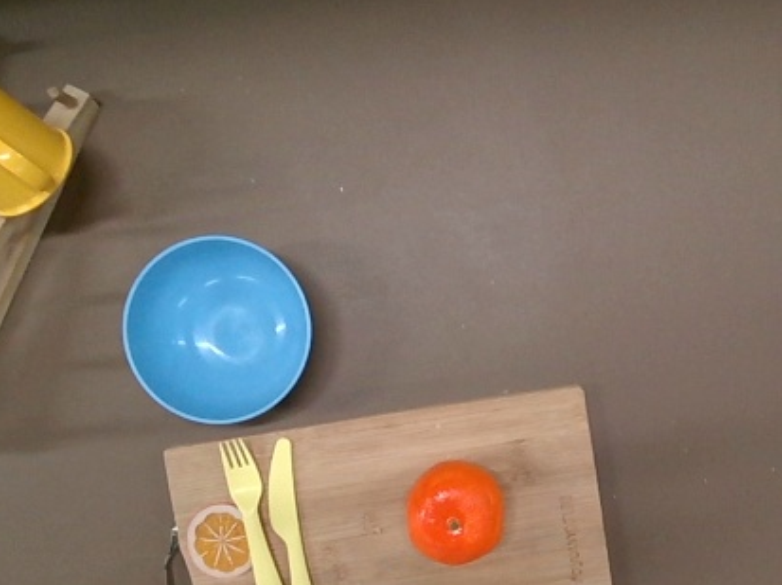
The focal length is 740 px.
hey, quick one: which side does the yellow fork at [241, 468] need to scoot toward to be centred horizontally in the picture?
Right.
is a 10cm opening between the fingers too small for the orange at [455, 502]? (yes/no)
No.
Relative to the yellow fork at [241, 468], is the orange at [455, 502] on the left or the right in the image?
Right.
